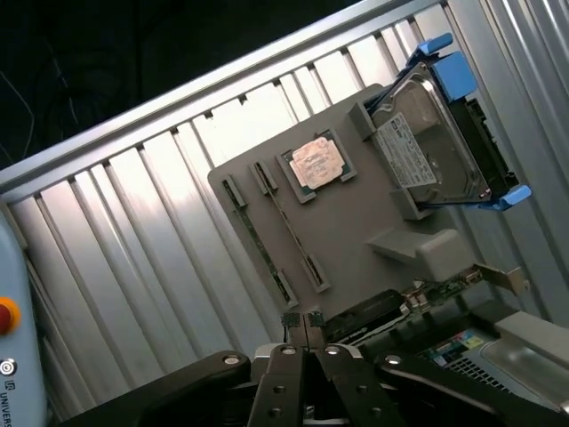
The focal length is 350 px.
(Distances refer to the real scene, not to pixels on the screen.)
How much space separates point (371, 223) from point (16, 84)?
4.429 feet

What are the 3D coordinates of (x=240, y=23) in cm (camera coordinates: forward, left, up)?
(114.9, 14.2, 64.2)

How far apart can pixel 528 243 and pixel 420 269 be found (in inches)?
8.47

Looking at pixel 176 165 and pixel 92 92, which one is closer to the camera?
pixel 176 165

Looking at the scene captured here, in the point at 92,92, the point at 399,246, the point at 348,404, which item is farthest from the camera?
the point at 92,92

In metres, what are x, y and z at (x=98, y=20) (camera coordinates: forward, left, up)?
(1.135, 0.608, 0.646)

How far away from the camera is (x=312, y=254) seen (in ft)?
1.15

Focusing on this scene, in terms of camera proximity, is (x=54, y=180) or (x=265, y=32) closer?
(x=54, y=180)

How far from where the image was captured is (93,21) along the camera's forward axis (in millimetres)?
1135

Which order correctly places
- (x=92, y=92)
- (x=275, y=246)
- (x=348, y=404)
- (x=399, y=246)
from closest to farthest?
(x=348, y=404) < (x=399, y=246) < (x=275, y=246) < (x=92, y=92)

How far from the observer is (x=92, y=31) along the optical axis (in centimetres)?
113.7

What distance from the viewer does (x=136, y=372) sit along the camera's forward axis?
14.59 inches

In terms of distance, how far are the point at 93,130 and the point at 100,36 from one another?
39.72 inches

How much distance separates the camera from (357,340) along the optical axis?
0.29 m

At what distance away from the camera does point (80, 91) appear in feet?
3.78

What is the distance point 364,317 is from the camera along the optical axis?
309mm

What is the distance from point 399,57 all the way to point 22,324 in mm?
463

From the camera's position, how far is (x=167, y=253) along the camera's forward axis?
0.37 meters

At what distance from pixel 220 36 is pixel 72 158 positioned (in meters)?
0.94

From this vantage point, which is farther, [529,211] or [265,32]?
[265,32]

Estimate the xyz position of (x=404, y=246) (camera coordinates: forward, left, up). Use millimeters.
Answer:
(285, -99, -24)

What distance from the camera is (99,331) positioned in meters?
0.37

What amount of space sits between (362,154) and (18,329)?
1.235 feet
